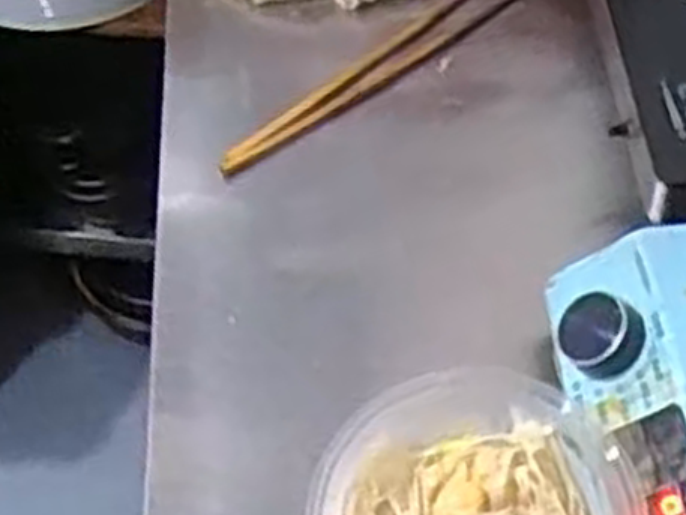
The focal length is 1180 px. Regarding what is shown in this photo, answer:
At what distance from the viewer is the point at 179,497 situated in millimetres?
620

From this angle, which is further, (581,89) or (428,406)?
(581,89)

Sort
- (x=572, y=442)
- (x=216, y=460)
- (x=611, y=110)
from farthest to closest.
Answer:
1. (x=611, y=110)
2. (x=216, y=460)
3. (x=572, y=442)

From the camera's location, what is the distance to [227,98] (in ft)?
2.594

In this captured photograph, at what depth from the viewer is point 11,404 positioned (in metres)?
1.562

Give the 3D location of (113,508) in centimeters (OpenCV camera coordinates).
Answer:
(-28.6, 31.4, 153.4)

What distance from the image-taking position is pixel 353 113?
0.772 meters

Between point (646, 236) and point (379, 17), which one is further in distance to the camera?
point (379, 17)

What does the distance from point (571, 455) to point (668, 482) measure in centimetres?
4.7

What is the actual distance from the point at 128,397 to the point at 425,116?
0.887 meters

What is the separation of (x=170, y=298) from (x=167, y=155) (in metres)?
0.111

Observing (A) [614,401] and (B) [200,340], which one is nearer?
(A) [614,401]

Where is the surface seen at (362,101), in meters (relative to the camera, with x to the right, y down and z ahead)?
(0.013, -0.103, 0.782)

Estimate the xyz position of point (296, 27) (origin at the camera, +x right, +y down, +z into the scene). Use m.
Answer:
(-0.032, -0.161, 0.828)

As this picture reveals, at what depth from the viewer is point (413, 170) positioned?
0.745m

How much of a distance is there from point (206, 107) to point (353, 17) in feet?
0.401

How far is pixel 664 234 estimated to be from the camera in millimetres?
611

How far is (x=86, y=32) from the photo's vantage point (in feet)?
4.072

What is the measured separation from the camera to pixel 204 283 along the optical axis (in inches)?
27.29

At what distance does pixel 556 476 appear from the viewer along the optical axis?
558 millimetres

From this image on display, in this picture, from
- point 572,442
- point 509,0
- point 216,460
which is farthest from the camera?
point 509,0

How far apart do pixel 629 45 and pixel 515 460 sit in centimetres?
31.4

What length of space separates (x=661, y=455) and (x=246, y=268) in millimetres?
269
